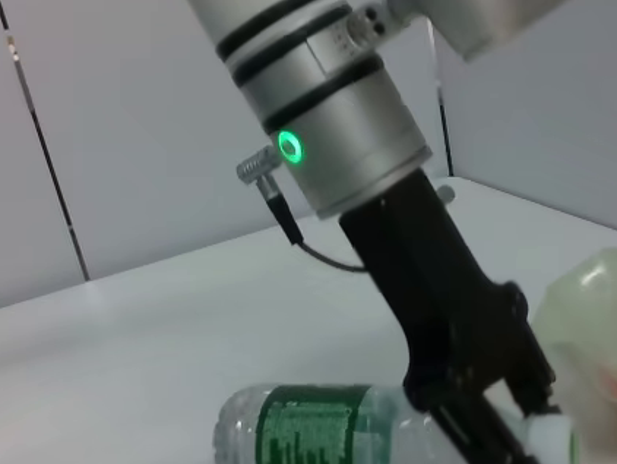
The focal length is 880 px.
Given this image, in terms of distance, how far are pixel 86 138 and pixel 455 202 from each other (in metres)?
0.36

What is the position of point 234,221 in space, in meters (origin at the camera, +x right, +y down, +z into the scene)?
(-0.075, -0.010, 0.914)

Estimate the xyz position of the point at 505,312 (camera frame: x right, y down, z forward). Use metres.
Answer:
(0.083, 0.034, 0.367)

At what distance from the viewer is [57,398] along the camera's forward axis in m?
0.63

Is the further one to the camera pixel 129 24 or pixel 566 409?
pixel 129 24

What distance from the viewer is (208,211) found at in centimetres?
90.3

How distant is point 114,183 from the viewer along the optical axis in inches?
34.25

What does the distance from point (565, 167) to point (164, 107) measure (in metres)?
0.38

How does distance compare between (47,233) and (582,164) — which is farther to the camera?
(47,233)

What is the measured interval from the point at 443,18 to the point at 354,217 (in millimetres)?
83

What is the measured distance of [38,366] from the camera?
2.270ft

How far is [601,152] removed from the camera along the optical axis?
71.4 cm

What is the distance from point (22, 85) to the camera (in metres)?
0.82

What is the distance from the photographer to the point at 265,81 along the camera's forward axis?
0.34m

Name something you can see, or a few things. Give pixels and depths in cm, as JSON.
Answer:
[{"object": "white cap", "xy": [553, 444], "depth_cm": 38.4}]

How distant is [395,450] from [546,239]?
37.9 centimetres

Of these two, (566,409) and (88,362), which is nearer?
(566,409)

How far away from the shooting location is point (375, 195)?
344mm
